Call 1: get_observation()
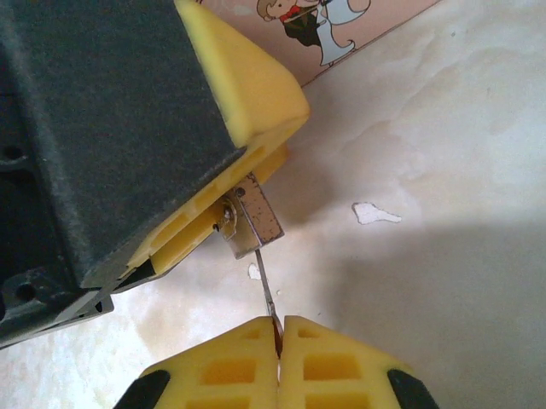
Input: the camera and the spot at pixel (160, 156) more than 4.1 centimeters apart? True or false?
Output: true
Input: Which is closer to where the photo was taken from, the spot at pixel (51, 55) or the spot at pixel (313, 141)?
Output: the spot at pixel (51, 55)
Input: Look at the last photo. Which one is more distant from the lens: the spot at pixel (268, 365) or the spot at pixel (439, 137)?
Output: the spot at pixel (439, 137)
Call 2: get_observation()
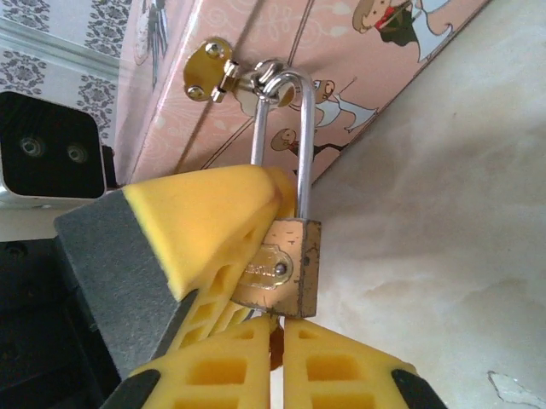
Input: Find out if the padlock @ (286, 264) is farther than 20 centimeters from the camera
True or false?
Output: false
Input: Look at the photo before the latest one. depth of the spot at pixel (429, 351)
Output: around 8.5 centimeters
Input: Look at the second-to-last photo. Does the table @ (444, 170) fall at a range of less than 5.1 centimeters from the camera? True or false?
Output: false
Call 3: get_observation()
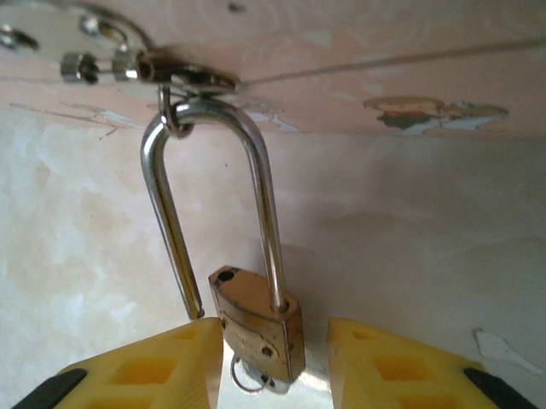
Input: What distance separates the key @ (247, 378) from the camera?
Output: around 11.6 centimeters
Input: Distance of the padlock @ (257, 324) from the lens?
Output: around 8.8 centimeters
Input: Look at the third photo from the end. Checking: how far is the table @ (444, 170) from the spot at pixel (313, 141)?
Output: around 5.0 centimeters
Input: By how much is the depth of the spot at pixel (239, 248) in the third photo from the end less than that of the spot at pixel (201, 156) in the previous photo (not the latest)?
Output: 4.9 centimeters
